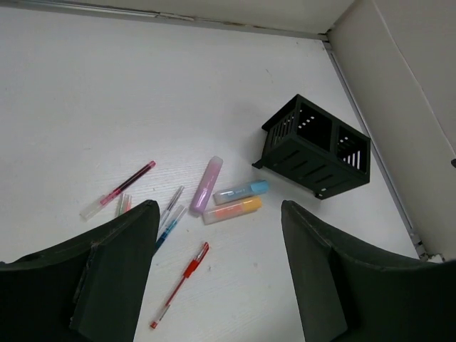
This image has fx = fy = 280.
depth from camera for the teal pen near (181, 210)
Measure in meters.

About 0.478 metres.

Quick check: width of the black two-compartment organizer near (312, 149) (meters)?

About 0.149 metres across.

Tell me the distance between the camera and the blue-capped highlighter near (255, 188). Measure in meters.

The blue-capped highlighter near (255, 188) sits about 0.541 metres away.

How much does the black two-compartment organizer near (312, 149) measure along its longest side (meters)?

It's 0.234 metres long.

